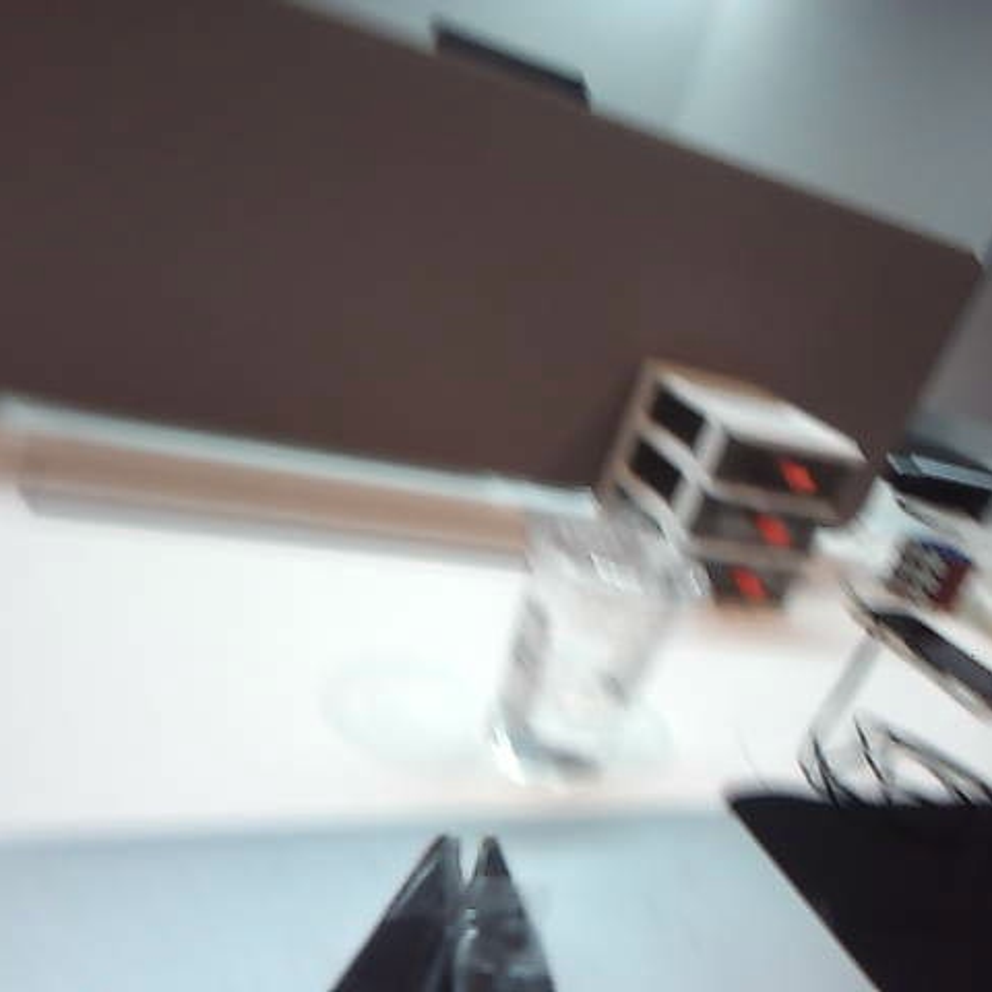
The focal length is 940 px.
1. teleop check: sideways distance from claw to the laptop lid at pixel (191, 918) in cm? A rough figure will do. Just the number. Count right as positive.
-11
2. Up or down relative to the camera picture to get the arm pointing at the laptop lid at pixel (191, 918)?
down
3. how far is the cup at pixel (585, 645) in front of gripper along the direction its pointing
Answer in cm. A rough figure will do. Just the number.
28
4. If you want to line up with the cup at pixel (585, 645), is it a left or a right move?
right
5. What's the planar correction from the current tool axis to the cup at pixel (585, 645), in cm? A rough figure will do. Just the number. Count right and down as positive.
2, 19
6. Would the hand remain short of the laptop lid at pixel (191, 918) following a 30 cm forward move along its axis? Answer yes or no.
no
